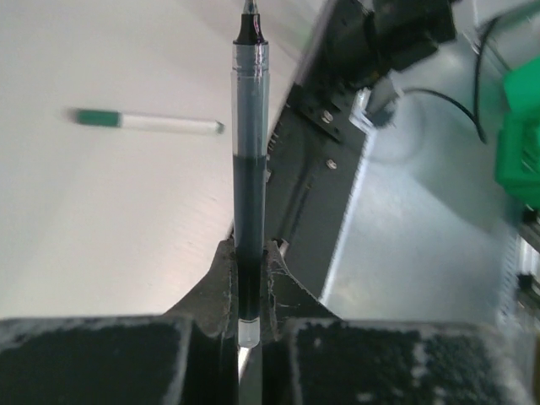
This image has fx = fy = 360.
(1) How far from pixel (184, 76) is pixel (273, 120)? (in cm)
Solution: 10.2 cm
(2) What distance separates pixel (273, 120) from the camera? (in cm)
Solution: 38.4 cm
(3) Judge whether pixel (122, 116) lies more than 20 cm away from the camera.
Solution: Yes
(4) What depth does the camera see pixel (341, 104) at? (in cm)
Solution: 42.7 cm
(5) Is pixel (184, 76) less than 70 cm from the camera?
Solution: Yes
